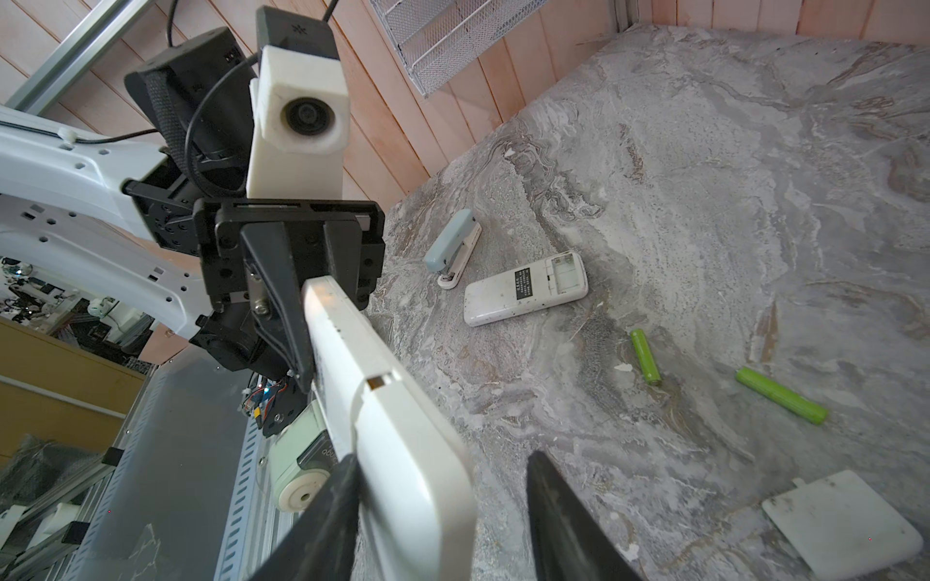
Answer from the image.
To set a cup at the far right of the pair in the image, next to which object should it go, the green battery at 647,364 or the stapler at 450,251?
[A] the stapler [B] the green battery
[B]
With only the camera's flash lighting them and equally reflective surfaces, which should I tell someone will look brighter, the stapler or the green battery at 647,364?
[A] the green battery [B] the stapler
[A]
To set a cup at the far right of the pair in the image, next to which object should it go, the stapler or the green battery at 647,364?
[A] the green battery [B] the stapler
[A]
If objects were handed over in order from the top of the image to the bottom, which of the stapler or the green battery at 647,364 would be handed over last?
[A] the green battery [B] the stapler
[A]
